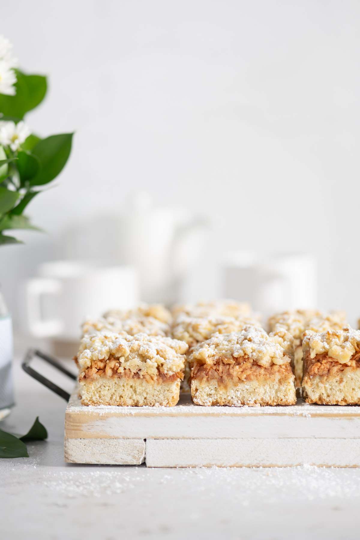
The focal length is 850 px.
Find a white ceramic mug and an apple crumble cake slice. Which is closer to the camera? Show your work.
White ceramic mug: at (75, 295), depth ≈ 91.7 cm
Apple crumble cake slice: at (130, 369), depth ≈ 62.2 cm
Compare the depths: 62.2 < 91.7
Answer: apple crumble cake slice
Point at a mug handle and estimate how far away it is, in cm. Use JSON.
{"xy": [35, 307], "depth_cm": 90.8}
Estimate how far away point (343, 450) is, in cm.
61.2
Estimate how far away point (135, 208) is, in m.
1.032
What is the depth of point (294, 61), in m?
1.086
